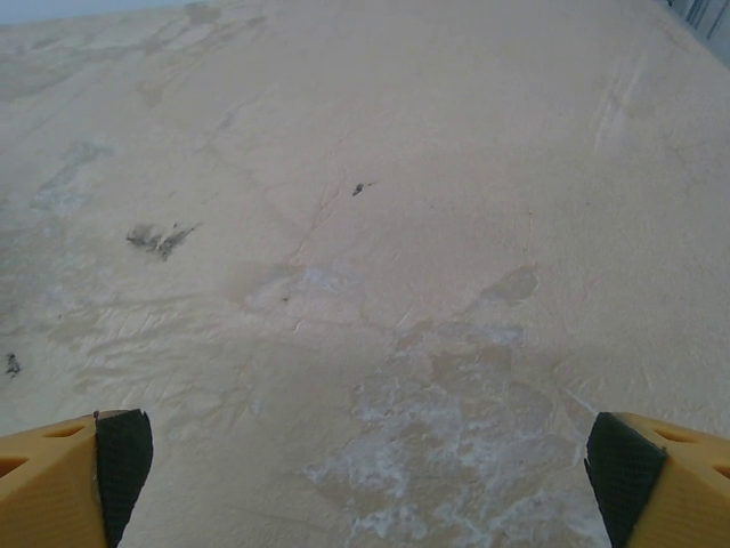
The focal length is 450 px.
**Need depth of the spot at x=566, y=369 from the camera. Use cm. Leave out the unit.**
15.7

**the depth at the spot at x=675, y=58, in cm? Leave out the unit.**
26.5

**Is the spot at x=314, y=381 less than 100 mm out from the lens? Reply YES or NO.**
NO

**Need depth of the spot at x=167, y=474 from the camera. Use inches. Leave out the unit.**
5.8

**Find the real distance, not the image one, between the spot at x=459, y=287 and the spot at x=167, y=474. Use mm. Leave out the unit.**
124

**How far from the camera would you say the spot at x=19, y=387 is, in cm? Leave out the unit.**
17.0

